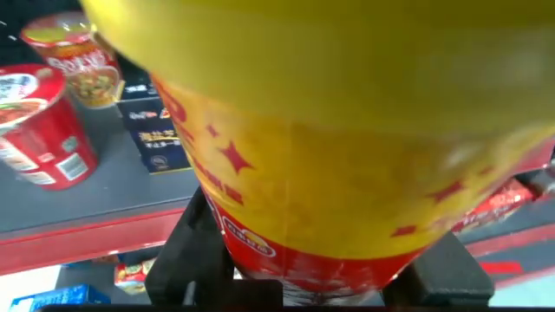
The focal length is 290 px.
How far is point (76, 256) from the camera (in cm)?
30.0
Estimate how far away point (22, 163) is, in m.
0.265
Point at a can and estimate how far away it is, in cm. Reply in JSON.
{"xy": [47, 152], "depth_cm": 26.8}
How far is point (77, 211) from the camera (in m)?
0.296
